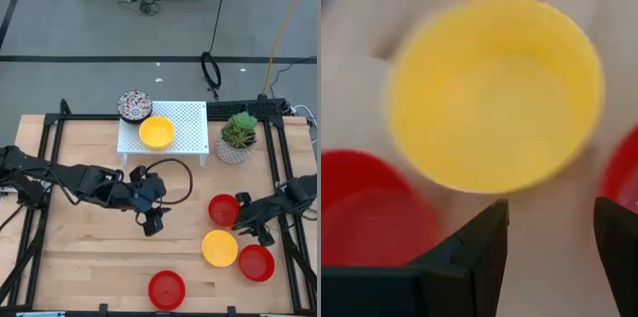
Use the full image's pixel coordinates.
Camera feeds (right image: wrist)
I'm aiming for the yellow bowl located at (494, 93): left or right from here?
left
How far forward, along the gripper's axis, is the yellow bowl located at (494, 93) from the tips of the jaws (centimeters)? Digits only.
10.8
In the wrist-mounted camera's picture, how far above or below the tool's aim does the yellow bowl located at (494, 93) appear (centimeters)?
up by 3.0
